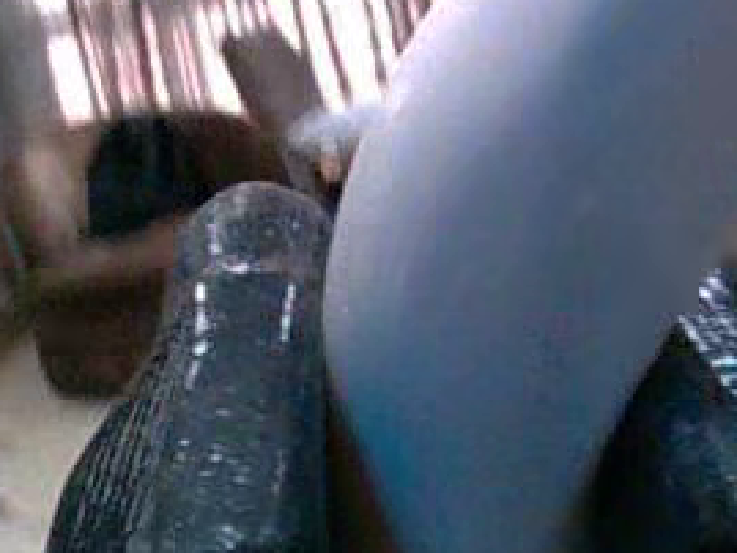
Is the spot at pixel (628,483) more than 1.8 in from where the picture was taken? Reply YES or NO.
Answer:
YES
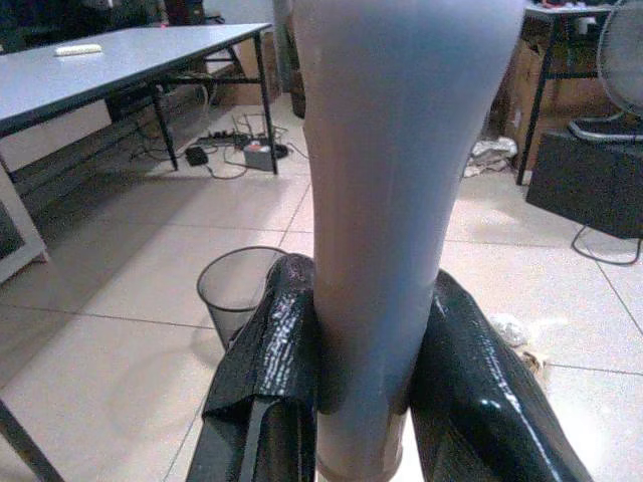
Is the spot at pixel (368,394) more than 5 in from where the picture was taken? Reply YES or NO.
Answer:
NO
